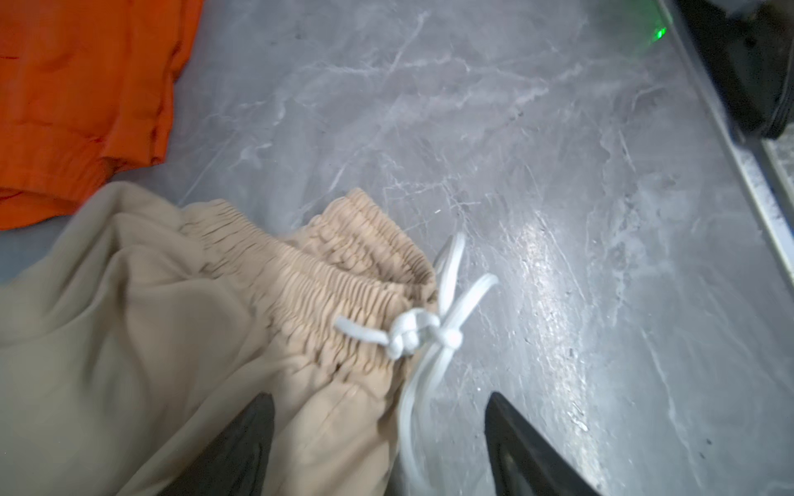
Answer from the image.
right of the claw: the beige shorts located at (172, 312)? no
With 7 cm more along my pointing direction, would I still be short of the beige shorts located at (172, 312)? no
